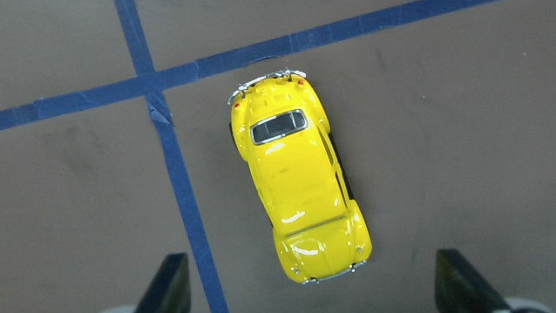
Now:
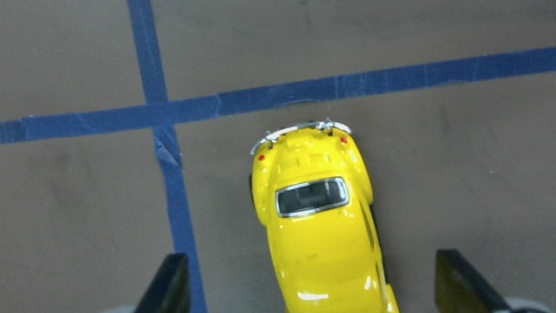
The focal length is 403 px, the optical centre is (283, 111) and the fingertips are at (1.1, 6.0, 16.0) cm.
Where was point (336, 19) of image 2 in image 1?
out of view
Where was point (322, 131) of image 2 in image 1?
[282, 78]
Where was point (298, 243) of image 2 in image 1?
[271, 162]
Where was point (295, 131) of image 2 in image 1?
[261, 81]
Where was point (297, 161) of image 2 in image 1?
[265, 102]
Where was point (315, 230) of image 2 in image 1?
[283, 150]
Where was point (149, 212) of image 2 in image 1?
[150, 166]
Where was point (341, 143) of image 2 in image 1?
[298, 85]
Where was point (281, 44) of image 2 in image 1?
[242, 13]
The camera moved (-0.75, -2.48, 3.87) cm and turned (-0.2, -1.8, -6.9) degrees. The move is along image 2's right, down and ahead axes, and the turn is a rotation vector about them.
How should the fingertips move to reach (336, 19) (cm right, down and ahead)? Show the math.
Match in image 1: out of view, so can't triangulate
Depth by eye ~ 16.7 cm
Right of the camera = (x - centre x) * depth / focal length = (336 - 283) * 16.7 / 403 = 2.2 cm
Down from the camera = (y - centre y) * depth / focal length = (19 - 111) * 16.7 / 403 = -3.8 cm
From the fingertips = (right, down, depth) - fingertips = (2.2, -3.8, 16.7) - (1.1, 6.0, 16.0) = (1.1, -9.8, 0.7) cm
If I closed now, would that point be between the fingertips? no
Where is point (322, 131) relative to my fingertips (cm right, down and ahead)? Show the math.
Match in image 1: (282, 78)
Lens distortion: small
With the camera's turn undone = (282, 78) rotated by (0.2, 1.8, 6.9) degrees = (299, 77)
Parallax in y = 77 - 131 = -54 px
Pixels from centre = 77 - 111 = -34 px
Depth = (focal length * move down - pixels from centre * move ahead) / parallax = (403 * (-2.48) - (-34) * 3.87) / (-54) = (-999.44 - (-131.58)) / (-54) = -867.86 / (-54) = 16.1 cm
Right of the camera = (x - centre x) * depth / focal length = (322 - 283) * 16.1 / 403 = 1.6 cm
Down from the camera = (y - centre y) * depth / focal length = (131 - 111) * 16.1 / 403 = 0.8 cm
From the fingertips = (right, down, depth) - fingertips = (1.6, 0.8, 16.1) - (1.1, 6.0, 16.0) = (0.5, -5.2, 0.1) cm
If I closed now, would that point be between the fingertips? no
